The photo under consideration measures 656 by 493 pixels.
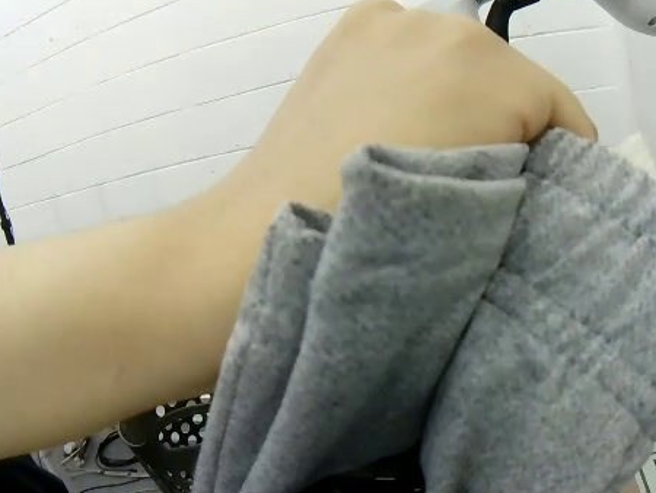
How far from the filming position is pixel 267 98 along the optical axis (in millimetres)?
1722

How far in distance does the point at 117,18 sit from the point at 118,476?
1.92m

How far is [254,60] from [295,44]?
5.95 inches

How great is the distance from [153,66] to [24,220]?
3.171 ft

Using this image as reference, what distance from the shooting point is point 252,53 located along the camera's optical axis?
1.71 metres

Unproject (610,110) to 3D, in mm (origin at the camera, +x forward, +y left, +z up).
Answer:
(1525, -920, 455)

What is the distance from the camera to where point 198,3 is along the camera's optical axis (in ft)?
5.60

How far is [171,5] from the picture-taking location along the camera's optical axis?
1728mm

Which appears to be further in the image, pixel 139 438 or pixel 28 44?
pixel 28 44

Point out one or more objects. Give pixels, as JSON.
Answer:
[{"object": "bunched grey waistband", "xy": [512, 334]}]

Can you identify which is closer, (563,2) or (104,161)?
(563,2)

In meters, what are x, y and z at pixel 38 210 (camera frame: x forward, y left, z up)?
(2.080, 1.273, 0.159)

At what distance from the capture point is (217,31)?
1.72 metres

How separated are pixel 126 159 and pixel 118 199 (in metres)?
0.16

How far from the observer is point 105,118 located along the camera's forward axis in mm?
1884

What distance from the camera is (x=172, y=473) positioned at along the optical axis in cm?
45.4

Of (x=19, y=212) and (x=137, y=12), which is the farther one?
(x=19, y=212)

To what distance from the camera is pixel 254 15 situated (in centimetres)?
167.9
